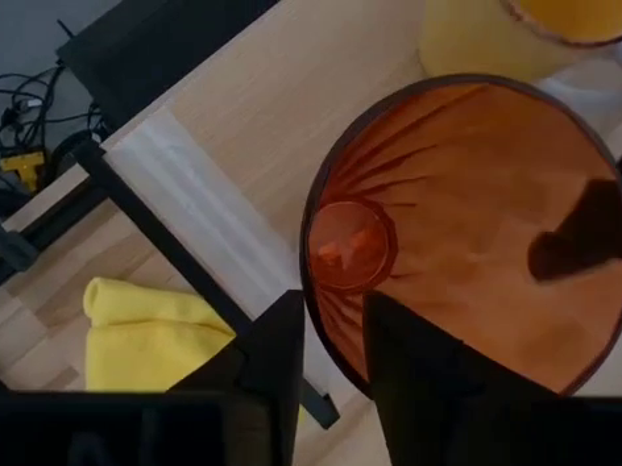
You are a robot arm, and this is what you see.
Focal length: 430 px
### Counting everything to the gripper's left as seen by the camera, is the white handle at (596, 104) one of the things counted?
no

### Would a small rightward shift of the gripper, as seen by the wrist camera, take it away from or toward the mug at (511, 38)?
toward

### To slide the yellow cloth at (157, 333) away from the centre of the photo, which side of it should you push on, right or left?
right

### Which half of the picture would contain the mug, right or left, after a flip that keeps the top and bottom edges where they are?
left

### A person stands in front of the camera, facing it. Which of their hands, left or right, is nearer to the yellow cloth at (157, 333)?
right

